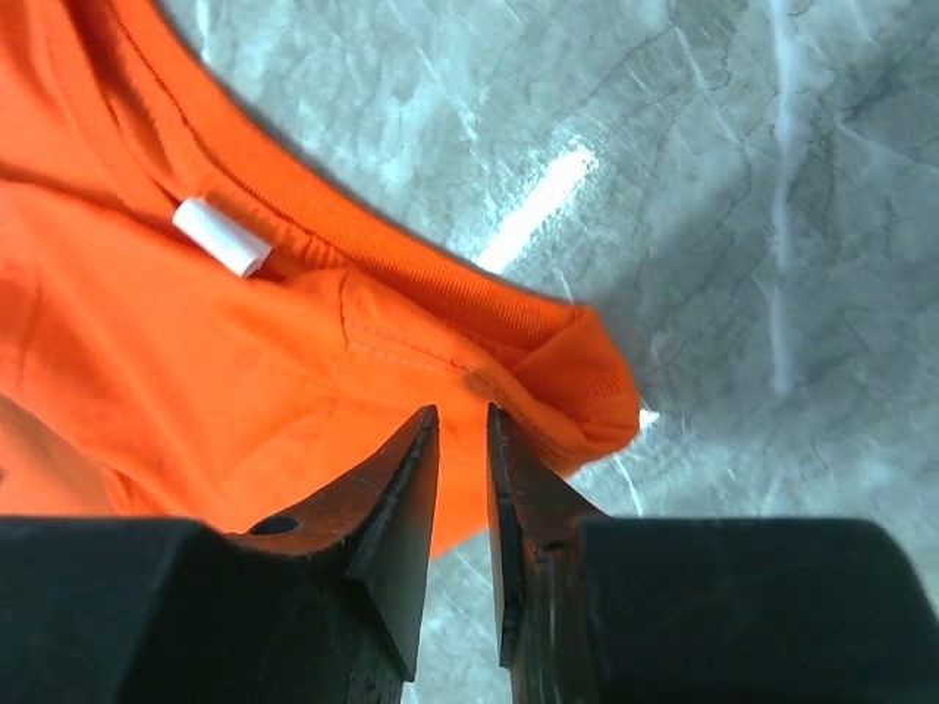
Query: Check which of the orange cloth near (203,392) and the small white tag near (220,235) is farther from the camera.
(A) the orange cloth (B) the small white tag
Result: A
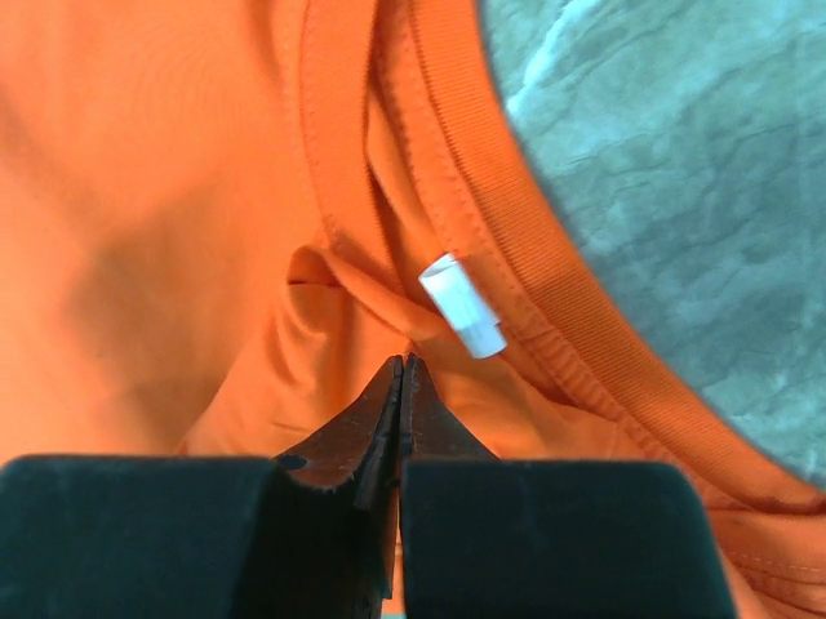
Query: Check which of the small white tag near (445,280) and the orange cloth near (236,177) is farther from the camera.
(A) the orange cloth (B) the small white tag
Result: A
